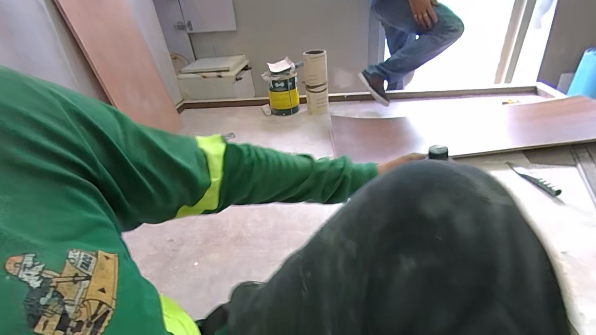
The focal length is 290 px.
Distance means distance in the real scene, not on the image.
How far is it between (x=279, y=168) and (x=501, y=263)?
0.32 metres

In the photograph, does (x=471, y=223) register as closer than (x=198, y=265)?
Yes

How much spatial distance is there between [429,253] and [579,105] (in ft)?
5.19

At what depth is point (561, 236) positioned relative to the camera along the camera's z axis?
756 mm

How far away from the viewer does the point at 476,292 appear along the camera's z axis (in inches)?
7.26

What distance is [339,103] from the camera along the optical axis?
5.492 ft

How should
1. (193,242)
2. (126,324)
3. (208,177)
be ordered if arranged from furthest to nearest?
(193,242)
(208,177)
(126,324)

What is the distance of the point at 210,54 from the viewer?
2.16 m

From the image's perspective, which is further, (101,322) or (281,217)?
(281,217)

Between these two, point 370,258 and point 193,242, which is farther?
point 193,242

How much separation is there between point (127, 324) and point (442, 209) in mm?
237

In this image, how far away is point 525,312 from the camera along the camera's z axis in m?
0.18

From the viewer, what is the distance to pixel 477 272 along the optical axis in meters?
0.18

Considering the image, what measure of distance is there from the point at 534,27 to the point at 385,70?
1.36 metres

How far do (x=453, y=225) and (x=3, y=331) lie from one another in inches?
10.19

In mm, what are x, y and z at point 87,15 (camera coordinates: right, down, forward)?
(-865, -627, 1192)

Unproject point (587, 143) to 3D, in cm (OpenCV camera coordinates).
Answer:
(103.5, -8.6, 103.5)

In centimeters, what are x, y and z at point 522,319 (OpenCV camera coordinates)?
(14.0, 9.5, 18.0)

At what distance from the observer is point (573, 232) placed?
0.76 metres

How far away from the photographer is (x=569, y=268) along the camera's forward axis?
669mm

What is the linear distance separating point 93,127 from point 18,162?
0.06 meters

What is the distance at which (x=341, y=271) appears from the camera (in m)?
0.23

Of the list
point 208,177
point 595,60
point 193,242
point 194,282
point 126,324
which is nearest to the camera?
point 126,324
